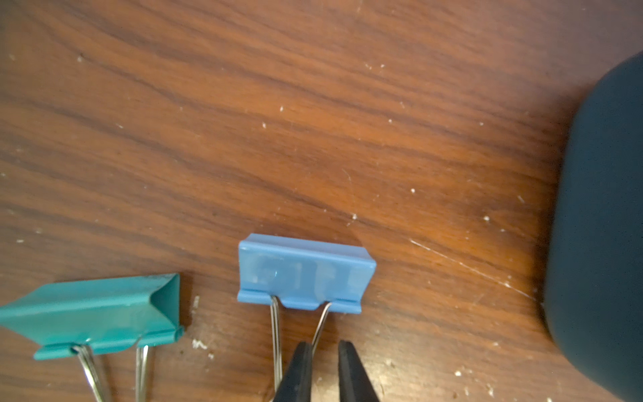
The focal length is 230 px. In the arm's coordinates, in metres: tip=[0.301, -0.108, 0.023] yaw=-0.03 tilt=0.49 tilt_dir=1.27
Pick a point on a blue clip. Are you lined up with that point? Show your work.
Blue clip: at (305, 275)
Spot straight below the gripper: (319, 333)
Error right in the image ≈ -0.007 m
Error up in the image ≈ 0.027 m
Image right, in the arm's axes = (cos(yaw), sin(yaw)) = (cos(-0.03), sin(-0.03)) = (1.000, -0.030)
Image up, in the arm's axes = (-sin(yaw), cos(yaw)) = (0.030, 1.000)
Move = error right * image right + error up * image up = -0.007 * (1.000, -0.030) + 0.027 * (0.030, 1.000) = (-0.006, 0.027) m
Goal = tip + move = (0.301, -0.108) + (-0.006, 0.027) = (0.295, -0.081) m
Distance to move = sqrt((-0.006)^2 + 0.027^2) = 0.028 m
Lined up (within 0.02 m)? 0.028 >= 0.02, so no
